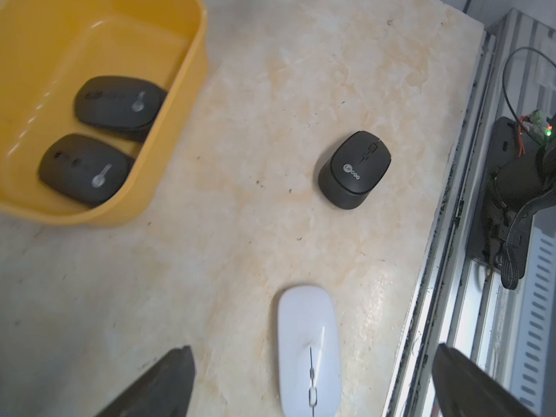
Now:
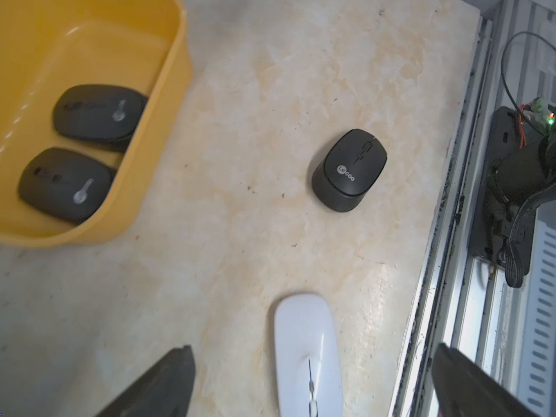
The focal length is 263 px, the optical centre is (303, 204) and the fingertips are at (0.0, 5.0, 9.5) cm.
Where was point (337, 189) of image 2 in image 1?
[343, 186]
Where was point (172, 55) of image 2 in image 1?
[192, 52]
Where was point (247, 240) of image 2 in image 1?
[254, 231]
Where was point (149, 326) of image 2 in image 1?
[157, 310]
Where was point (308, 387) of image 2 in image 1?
[309, 374]
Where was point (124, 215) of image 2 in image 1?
[138, 201]
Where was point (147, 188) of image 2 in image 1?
[161, 176]
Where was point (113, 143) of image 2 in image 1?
[131, 132]
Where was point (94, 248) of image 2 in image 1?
[108, 232]
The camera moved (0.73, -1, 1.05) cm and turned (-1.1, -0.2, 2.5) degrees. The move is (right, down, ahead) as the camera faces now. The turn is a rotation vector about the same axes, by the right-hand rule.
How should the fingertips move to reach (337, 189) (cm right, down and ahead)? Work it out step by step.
In image 1: (343, 186)
Lens distortion: small, but non-square pixels can throw off triangulation
Depth by eye ≈ 26.1 cm
Right of the camera = (x - centre x) × depth / focal length = (337 - 303) × 26.1 / 263 = 3.4 cm
Down from the camera = (y - centre y) × depth / focal length = (189 - 204) × 26.1 / 263 = -1.5 cm
Offset = (right, down, depth) - fingertips = (3.4, -1.5, 26.1) - (0.0, 5.0, 9.5) = (3.4, -6.5, 16.6) cm
Is that point where the fingertips would close? no
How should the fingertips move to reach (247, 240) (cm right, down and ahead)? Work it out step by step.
In image 1: (254, 231)
Lens distortion: small, but non-square pixels can throw off triangulation
Depth by eye ≈ 26.2 cm
Right of the camera ≈ -5.6 cm
Down from the camera ≈ 3.4 cm
Offset = (right, down, depth) - fingertips = (-5.6, 3.4, 26.2) - (0.0, 5.0, 9.5) = (-5.6, -1.6, 16.7) cm
Is that point where the fingertips would close? no
